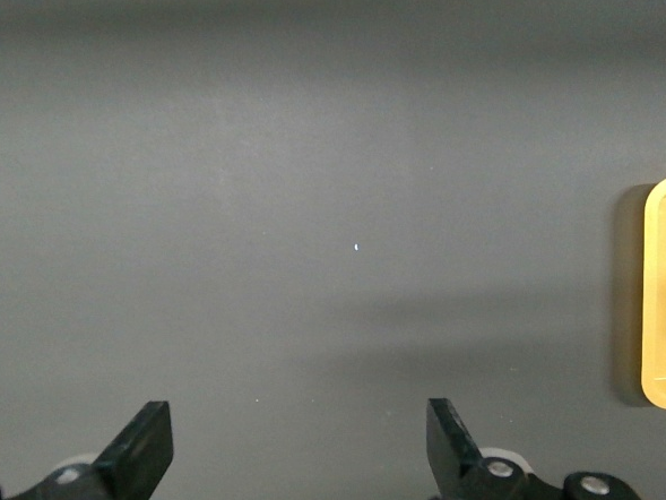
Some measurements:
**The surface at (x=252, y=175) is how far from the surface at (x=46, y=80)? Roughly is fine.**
25 cm

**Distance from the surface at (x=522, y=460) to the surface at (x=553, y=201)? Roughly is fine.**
32 cm

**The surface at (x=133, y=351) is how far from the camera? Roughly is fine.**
52 cm

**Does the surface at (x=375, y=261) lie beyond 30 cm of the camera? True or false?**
true

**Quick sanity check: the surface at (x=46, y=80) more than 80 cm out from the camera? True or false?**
false

